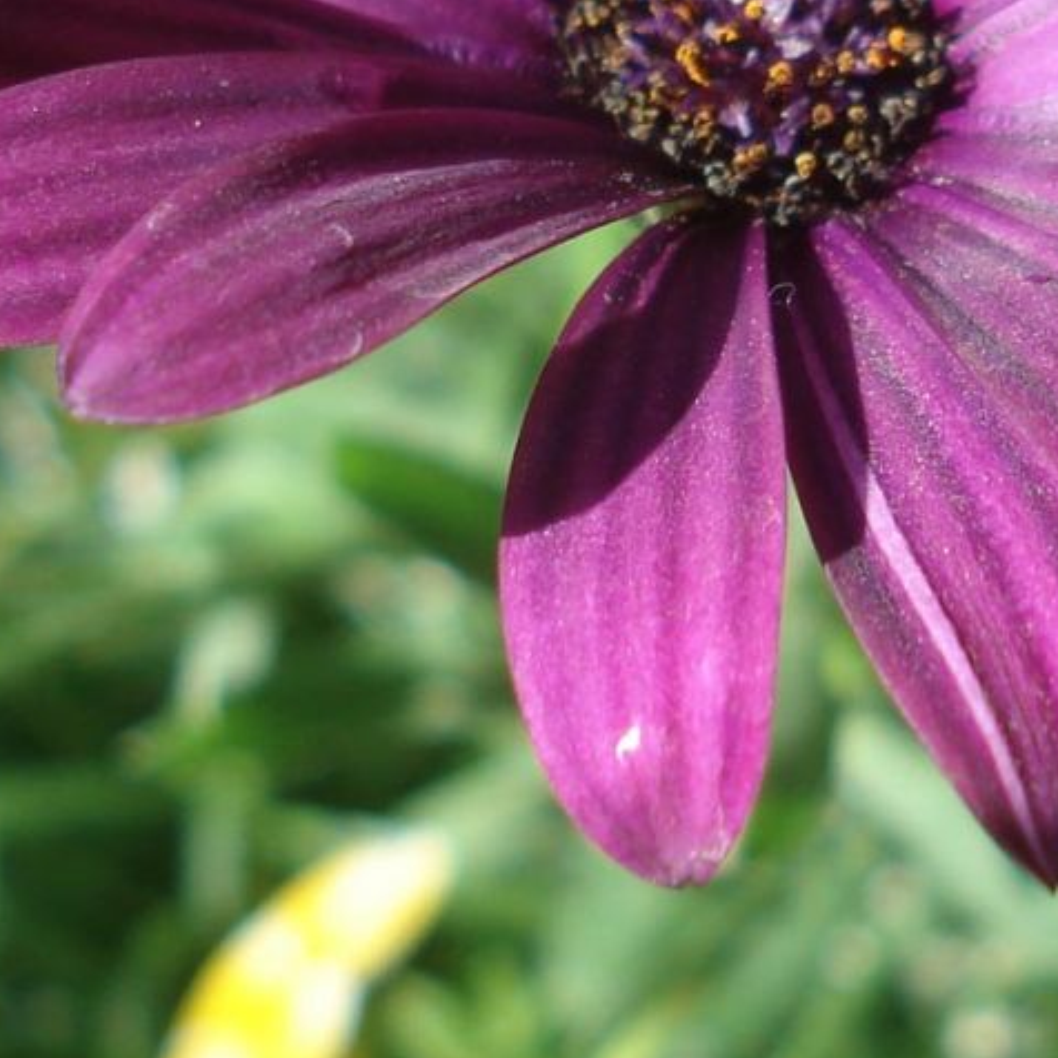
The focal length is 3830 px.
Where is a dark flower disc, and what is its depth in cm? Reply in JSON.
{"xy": [763, 56], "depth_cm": 14.3}
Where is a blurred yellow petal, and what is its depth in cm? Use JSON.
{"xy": [287, 1001], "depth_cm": 16.8}
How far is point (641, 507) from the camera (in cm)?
11.9
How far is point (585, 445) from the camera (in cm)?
12.1
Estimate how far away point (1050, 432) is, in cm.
12.0
